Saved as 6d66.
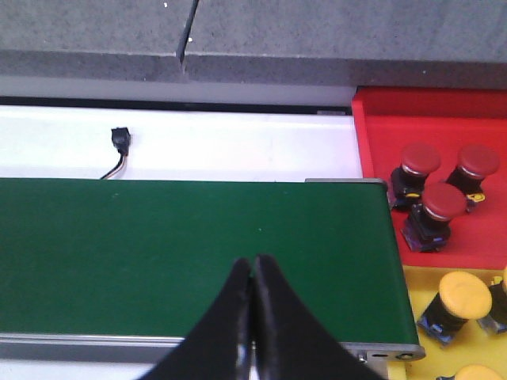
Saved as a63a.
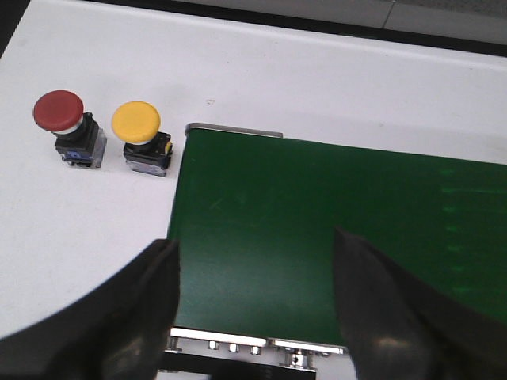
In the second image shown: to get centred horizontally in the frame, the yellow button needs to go right.
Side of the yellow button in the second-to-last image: right.
